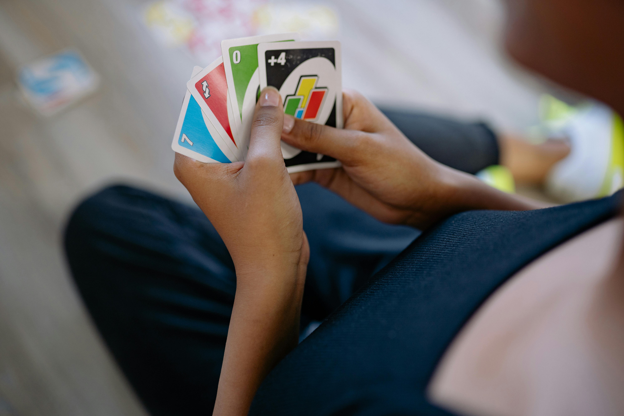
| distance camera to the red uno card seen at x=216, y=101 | 0.287m |
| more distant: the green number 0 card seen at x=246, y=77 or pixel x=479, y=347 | the green number 0 card seen at x=246, y=77 |
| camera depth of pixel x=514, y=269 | 0.217m |
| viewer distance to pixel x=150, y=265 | 0.369m |
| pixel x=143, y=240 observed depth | 0.379m |
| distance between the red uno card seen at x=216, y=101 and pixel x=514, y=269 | 0.207m |
